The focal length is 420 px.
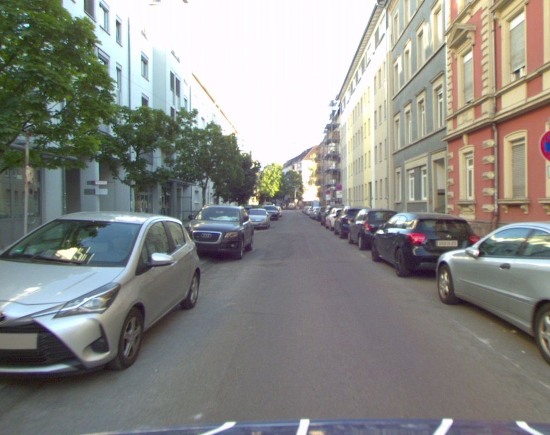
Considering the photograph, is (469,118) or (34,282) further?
(469,118)

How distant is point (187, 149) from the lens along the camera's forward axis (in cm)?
2660

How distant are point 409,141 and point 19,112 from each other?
822 inches

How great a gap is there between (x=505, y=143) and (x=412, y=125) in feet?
34.9

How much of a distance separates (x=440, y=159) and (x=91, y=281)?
17.1 m

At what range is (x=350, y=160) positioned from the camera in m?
48.5

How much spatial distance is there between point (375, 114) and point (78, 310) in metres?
31.9

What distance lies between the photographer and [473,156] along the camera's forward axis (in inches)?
575

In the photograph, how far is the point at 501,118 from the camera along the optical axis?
1249cm

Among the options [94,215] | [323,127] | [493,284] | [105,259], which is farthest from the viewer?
[323,127]

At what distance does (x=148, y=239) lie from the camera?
5.35 meters

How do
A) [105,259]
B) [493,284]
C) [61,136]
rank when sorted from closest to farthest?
[493,284] < [105,259] < [61,136]

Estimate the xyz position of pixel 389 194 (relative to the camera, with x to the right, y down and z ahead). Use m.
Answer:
(7.97, -1.61, 28.22)

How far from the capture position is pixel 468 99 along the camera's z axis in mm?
15437

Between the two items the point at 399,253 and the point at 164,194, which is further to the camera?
the point at 164,194

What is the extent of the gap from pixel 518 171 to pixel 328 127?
156ft

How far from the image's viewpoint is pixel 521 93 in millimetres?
11677

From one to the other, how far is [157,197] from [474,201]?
77.0ft

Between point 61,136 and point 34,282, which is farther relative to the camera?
point 61,136

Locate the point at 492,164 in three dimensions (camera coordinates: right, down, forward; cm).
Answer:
(725, -175, 1337)

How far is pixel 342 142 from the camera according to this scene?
55324 millimetres

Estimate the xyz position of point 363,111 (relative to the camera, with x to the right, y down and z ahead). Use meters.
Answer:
(8.40, -9.81, 38.24)

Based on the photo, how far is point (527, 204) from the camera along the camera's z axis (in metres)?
11.4
